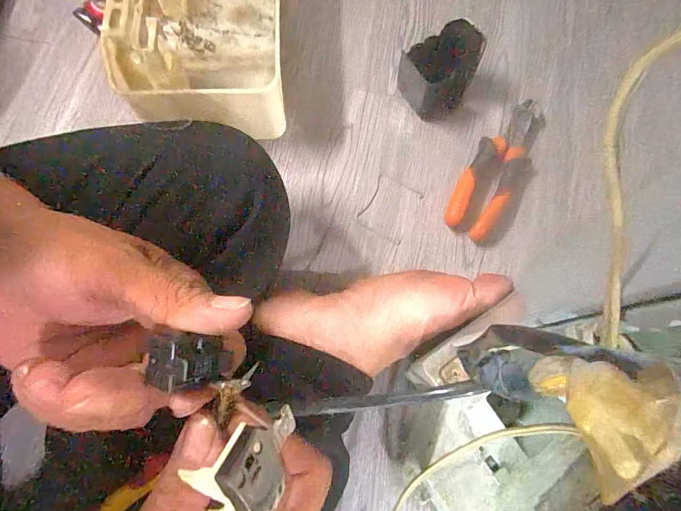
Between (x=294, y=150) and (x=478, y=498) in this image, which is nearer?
(x=478, y=498)

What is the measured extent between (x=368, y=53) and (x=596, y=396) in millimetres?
495

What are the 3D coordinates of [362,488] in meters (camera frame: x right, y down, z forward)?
(0.020, 0.207, 0.353)

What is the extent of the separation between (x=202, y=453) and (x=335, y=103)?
418 millimetres

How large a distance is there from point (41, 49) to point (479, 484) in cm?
66.5

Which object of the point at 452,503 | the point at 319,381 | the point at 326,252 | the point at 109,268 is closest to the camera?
the point at 109,268

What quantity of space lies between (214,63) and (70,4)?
0.885 feet

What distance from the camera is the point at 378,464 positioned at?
36.3cm

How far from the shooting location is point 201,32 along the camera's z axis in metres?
0.409

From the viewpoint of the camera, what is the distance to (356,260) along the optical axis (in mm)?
414

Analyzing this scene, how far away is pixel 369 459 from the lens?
361 mm

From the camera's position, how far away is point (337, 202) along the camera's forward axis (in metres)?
0.434

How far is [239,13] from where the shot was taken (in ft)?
1.353

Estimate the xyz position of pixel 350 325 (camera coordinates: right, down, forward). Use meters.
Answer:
(0.008, 0.058, 0.331)

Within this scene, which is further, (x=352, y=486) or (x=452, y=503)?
(x=352, y=486)

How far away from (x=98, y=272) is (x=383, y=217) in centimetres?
31.1

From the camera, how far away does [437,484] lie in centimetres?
27.8

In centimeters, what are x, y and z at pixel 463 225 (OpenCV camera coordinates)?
(13.2, -3.2, 42.5)

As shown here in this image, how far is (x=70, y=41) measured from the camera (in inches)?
19.65

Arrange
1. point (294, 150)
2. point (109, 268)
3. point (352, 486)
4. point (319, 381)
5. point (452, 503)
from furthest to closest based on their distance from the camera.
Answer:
point (294, 150) > point (352, 486) > point (319, 381) > point (452, 503) > point (109, 268)

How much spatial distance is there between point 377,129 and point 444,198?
0.366ft

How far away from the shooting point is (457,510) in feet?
0.898

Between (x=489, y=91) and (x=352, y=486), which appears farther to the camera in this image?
(x=489, y=91)
